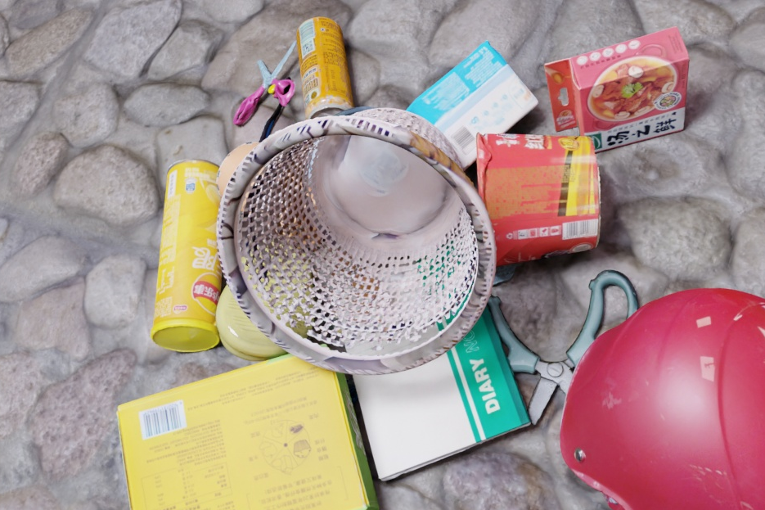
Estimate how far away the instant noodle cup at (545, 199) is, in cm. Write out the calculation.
Edge pixels: (527, 134), (527, 261)
Real size across the view ≈ 12.2 cm
Size in pixels = 261 - 134 = 127 px
Focal length ≈ 750 px
Depth = focal length · real size / size in pixels = 750 · 12.2 / 127 = 72.0 cm
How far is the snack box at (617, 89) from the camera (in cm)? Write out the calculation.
Edge pixels: (551, 108), (688, 73)
Real size across the view ≈ 14.1 cm
Size in pixels = √((688 - 551)² + (108 - 73)²) = 141 px
Depth = focal length · real size / size in pixels = 750 · 14.1 / 141 = 75.0 cm
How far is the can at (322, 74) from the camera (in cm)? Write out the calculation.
Edge pixels: (316, 16), (329, 114)
Real size across the view ≈ 11.8 cm
Size in pixels = √((329 - 316)² + (114 - 16)²) = 99 px
Depth = focal length · real size / size in pixels = 750 · 11.8 / 99 = 89.4 cm
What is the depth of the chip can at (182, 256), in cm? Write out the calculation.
Edge pixels: (195, 160), (183, 352)
Real size across the view ≈ 21.5 cm
Size in pixels = √((195 - 183)² + (352 - 160)²) = 192 px
Depth = focal length · real size / size in pixels = 750 · 21.5 / 192 = 84.0 cm
